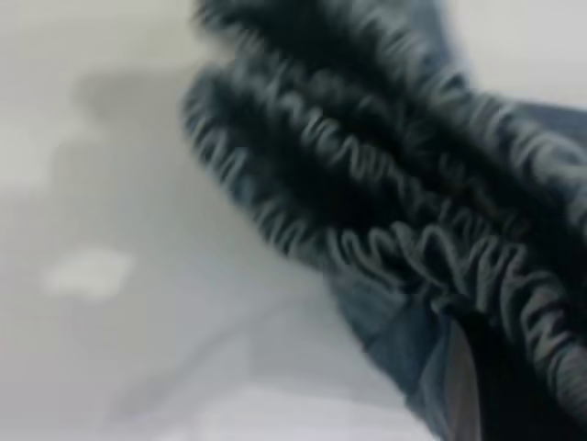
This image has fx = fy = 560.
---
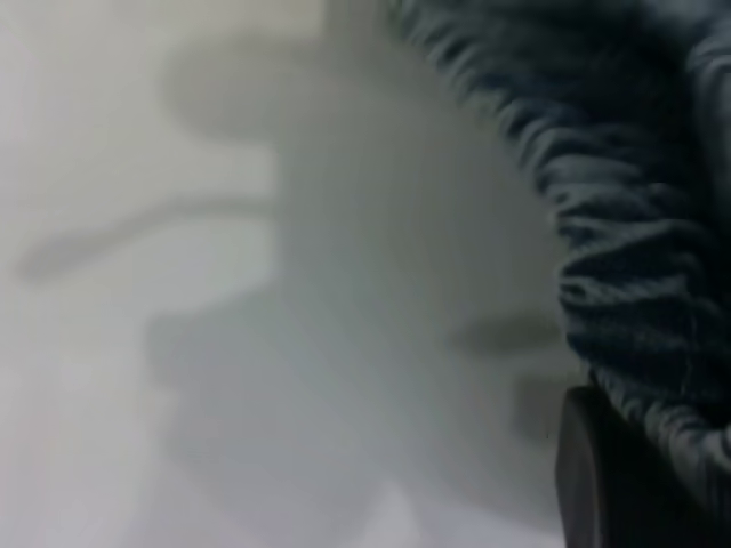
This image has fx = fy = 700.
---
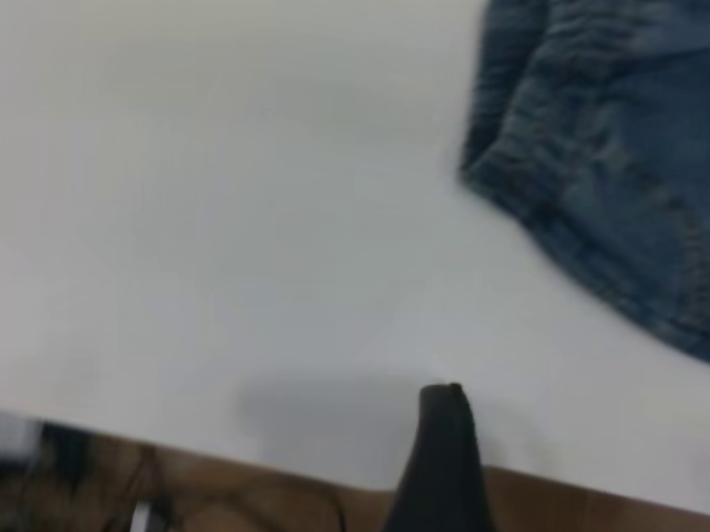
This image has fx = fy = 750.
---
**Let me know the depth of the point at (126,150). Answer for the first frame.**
21.3 cm

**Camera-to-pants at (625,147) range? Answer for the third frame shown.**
36.4 cm

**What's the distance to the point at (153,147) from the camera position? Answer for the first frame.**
21.7 cm

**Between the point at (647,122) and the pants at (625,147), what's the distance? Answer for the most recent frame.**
1.6 cm

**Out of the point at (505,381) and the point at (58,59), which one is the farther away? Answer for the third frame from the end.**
the point at (58,59)

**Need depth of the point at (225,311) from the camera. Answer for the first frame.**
22.4 cm

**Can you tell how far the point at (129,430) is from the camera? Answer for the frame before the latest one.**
19.3 cm

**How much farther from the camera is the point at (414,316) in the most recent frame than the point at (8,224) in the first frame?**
17.9 cm

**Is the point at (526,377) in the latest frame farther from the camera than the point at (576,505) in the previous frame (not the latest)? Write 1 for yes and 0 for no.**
1

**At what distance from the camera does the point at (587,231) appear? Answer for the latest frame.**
36.7 cm

